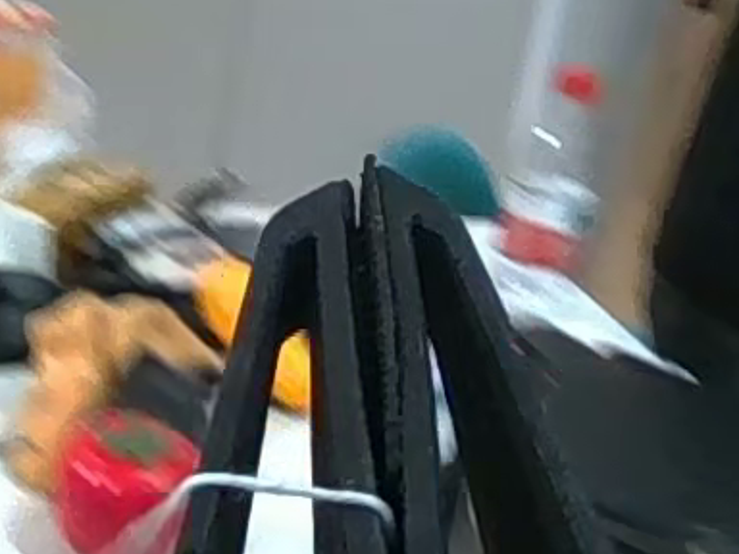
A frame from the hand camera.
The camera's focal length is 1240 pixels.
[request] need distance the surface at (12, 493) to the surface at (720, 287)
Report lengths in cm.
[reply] 65.4
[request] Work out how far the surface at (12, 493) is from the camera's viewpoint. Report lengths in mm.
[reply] 663
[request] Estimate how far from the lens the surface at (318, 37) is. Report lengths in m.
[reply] 2.057
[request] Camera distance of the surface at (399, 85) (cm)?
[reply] 212.4
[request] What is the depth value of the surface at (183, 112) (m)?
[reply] 2.040
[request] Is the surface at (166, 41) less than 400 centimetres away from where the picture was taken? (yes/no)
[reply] yes
